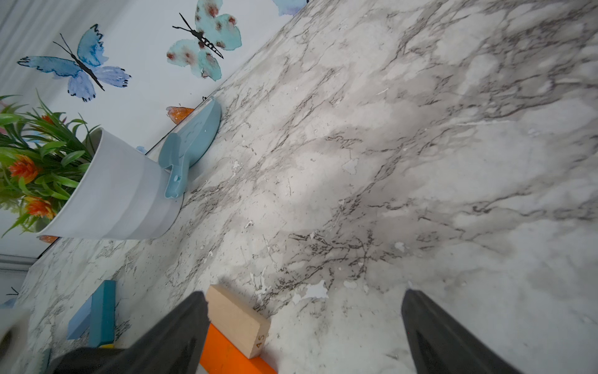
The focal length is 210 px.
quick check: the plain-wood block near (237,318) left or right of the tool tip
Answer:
left
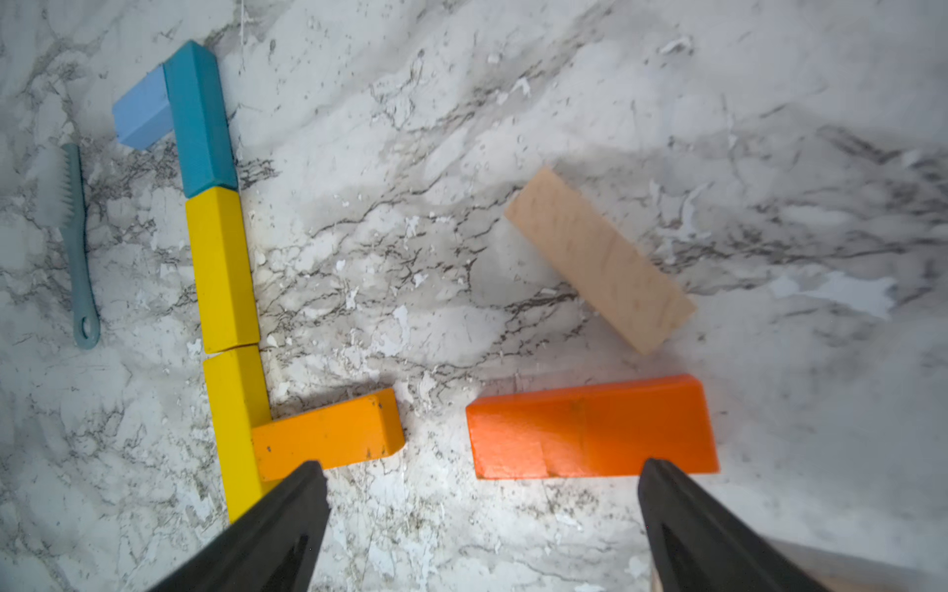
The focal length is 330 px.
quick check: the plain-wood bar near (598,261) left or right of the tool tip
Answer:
right
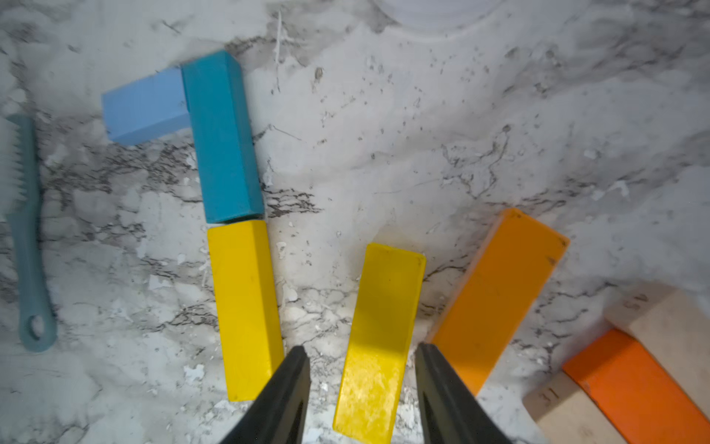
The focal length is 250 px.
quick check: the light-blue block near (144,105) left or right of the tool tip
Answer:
left
